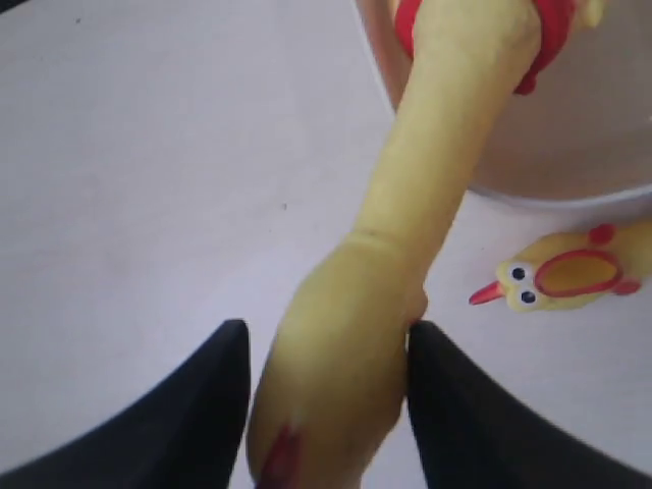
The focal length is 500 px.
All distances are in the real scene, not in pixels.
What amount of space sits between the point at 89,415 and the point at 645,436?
1.130 ft

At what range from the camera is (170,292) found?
34.5cm

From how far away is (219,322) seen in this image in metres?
0.332

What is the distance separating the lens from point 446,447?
0.279 ft

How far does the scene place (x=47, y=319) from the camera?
1.225ft

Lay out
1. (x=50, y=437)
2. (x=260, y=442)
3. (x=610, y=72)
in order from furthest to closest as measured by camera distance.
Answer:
(x=50, y=437) > (x=610, y=72) > (x=260, y=442)

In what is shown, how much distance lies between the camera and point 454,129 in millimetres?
130

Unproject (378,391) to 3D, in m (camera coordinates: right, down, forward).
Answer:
(0.010, 0.033, 0.097)

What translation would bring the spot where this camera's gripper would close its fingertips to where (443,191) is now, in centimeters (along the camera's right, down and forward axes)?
(2.8, -3.9, 0.3)

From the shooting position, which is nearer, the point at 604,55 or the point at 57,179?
the point at 604,55

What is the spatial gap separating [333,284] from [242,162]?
9.67 inches

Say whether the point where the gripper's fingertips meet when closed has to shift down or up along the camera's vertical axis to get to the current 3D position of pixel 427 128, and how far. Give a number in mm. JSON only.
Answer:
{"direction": "up", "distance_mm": 56}

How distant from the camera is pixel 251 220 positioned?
1.085ft

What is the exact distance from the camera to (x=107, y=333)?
35.7 cm

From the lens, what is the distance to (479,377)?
9.0 centimetres

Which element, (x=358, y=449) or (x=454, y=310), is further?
(x=454, y=310)

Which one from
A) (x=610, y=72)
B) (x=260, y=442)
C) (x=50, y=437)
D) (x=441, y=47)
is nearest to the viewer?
(x=260, y=442)

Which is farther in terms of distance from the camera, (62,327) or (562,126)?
(62,327)

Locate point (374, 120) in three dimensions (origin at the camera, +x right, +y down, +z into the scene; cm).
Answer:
(3.1, -6.2, 31.0)

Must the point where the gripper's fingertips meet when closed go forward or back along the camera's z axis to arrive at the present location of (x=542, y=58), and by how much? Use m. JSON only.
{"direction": "forward", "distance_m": 0.041}

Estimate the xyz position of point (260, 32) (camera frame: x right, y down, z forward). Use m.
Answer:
(-0.043, -0.127, 0.338)

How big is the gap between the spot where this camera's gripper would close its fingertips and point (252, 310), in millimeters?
213

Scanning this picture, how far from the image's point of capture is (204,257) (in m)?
0.339

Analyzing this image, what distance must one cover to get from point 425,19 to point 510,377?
0.207 metres

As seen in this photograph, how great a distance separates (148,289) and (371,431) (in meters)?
0.285

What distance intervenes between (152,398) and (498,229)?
24.0cm

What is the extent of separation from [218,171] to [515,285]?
202 mm
